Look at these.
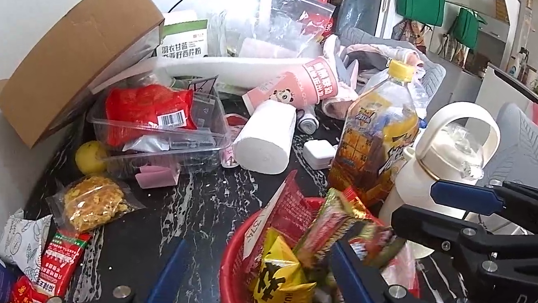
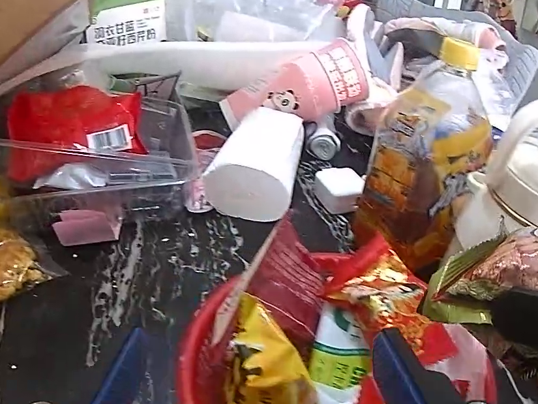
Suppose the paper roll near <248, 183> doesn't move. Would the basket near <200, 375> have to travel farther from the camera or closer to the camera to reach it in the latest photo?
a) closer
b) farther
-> b
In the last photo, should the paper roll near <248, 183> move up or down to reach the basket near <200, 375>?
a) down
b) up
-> a
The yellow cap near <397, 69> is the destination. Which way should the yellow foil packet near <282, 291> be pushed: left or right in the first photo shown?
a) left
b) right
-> b
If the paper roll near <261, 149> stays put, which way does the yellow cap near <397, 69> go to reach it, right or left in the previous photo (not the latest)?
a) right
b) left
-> b
